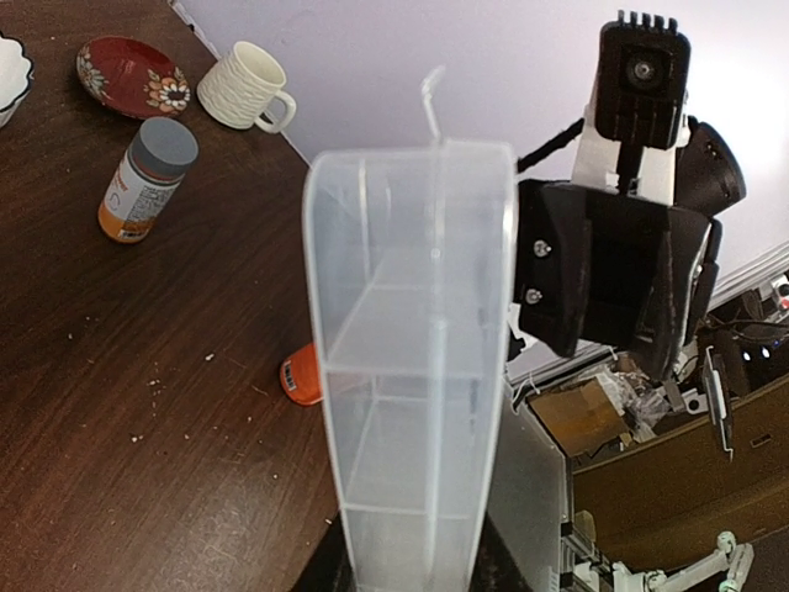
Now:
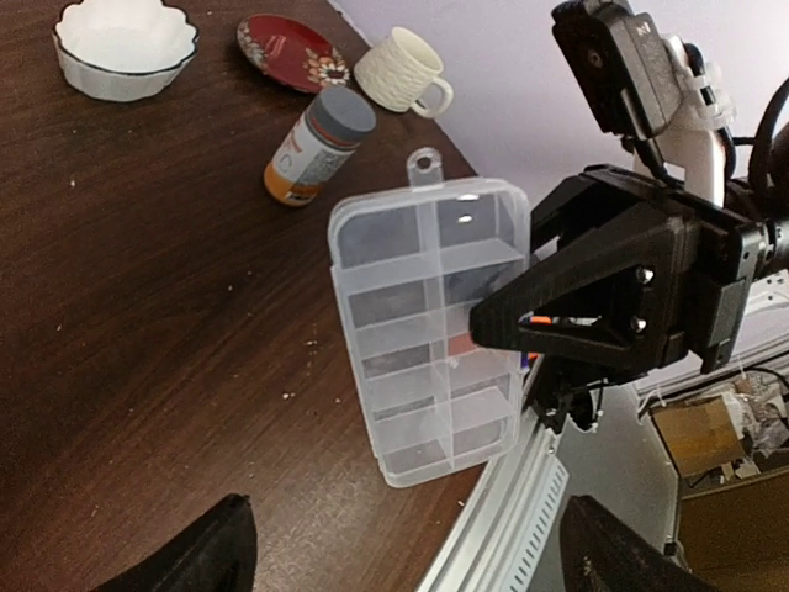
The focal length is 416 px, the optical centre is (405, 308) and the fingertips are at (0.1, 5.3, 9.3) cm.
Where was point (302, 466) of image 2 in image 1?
[160, 506]
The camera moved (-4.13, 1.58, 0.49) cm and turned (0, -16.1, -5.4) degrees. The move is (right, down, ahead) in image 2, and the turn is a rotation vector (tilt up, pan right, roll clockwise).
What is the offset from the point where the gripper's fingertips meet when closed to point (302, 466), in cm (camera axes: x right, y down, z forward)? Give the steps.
In image 1: (160, 506)
Lens distortion: too large to triangulate
Estimated depth: about 27.5 cm
Right of the camera: about -7.3 cm
Down from the camera: about 11.2 cm
From the fingertips = (right, down, depth) - fingertips = (-7.3, 11.2, 27.5) - (0.1, 5.3, 9.3) = (-7.4, 5.9, 18.2) cm
Between the fingers? no
